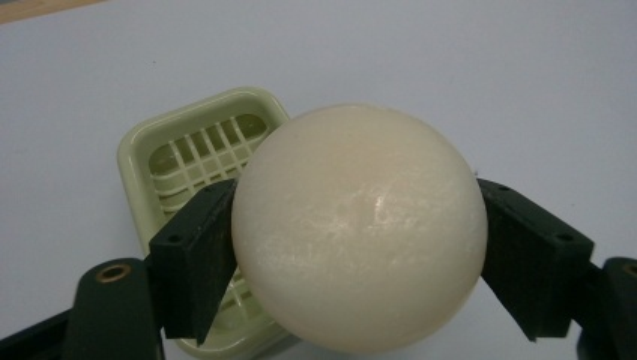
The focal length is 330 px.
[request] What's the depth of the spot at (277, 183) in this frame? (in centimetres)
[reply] 7.6
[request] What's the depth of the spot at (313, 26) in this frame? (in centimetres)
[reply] 26.1
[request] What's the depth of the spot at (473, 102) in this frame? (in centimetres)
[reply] 22.4
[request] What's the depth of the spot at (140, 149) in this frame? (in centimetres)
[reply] 16.4
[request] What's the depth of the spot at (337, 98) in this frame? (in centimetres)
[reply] 22.2
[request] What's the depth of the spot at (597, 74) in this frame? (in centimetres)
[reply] 24.1
